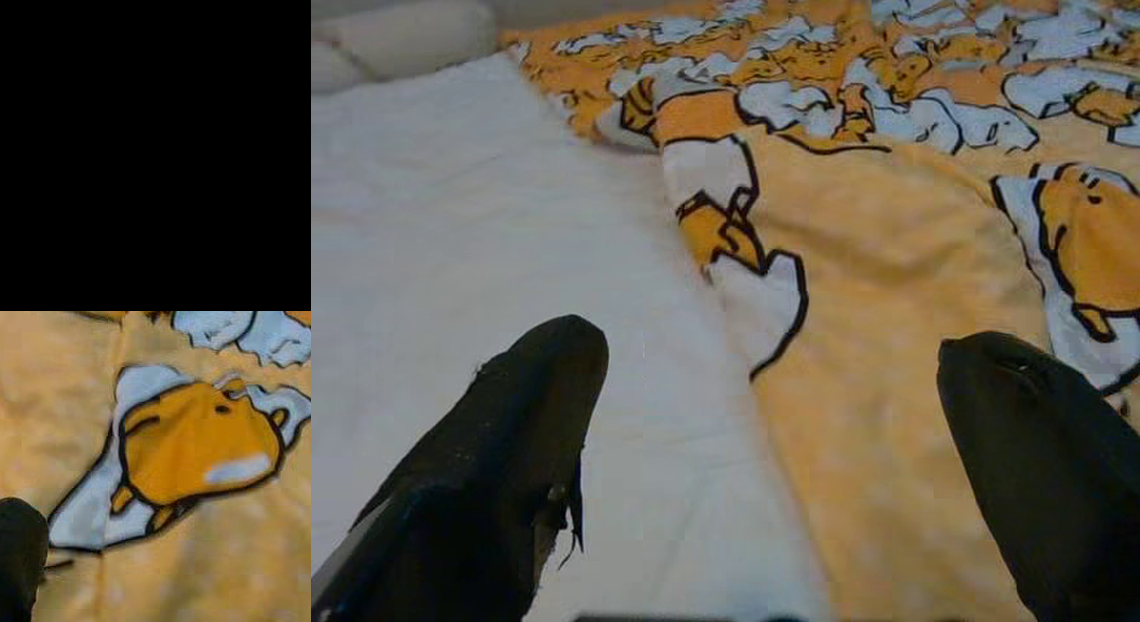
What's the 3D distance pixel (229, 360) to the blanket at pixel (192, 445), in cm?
14.5 centimeters
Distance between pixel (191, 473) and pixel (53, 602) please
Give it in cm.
11.8 centimeters
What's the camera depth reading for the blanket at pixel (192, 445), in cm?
30.2 centimeters
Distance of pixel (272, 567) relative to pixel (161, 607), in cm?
7.4 centimeters
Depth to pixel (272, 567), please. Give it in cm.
27.0 centimeters
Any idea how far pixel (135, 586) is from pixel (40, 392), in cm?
15.3 centimeters
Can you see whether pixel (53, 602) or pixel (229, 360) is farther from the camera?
pixel (229, 360)
